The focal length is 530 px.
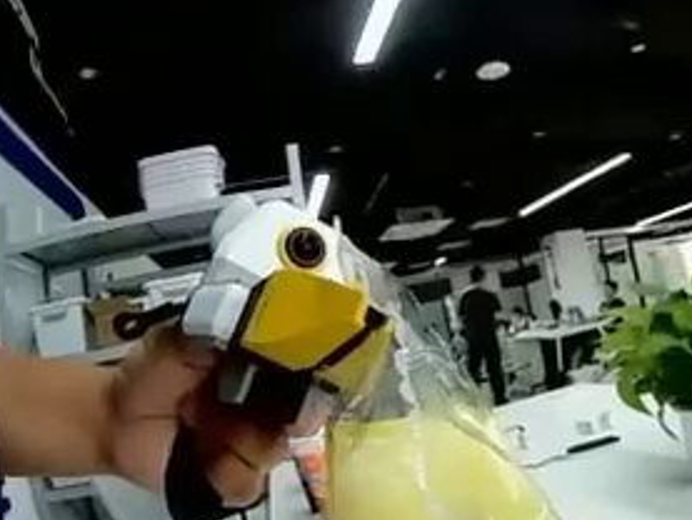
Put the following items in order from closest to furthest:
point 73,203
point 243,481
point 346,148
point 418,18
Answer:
point 243,481
point 418,18
point 73,203
point 346,148

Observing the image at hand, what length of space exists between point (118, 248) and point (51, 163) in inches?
40.65

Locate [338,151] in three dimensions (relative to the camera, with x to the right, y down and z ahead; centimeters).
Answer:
(-8.4, -94.7, 454.9)

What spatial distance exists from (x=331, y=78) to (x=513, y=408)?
2.619 meters

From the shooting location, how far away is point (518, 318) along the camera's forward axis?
19.276 ft

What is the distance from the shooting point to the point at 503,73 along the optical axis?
356.2 cm

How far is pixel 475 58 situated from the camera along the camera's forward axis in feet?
11.149

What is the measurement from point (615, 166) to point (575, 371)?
223.2 centimetres

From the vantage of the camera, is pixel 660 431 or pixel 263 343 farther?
pixel 660 431

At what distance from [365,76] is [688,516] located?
11.096 ft

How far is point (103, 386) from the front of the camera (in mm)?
282

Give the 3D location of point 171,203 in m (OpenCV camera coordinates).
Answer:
(-0.848, -0.281, 2.442)

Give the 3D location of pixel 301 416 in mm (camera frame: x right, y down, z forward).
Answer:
(-19, 61, 204)

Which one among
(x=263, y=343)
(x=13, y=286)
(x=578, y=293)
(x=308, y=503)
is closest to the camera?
(x=263, y=343)

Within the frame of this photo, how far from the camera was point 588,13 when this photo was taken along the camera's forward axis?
9.354 feet

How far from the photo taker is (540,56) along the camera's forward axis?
3.360m

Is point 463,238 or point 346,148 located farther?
point 463,238

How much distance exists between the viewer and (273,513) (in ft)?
3.430

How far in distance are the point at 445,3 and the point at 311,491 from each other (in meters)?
2.789

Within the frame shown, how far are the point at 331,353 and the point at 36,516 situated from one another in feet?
8.067

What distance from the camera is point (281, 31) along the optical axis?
9.500 ft

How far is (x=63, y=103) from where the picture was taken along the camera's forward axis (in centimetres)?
305.6

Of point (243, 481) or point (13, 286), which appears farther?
point (13, 286)
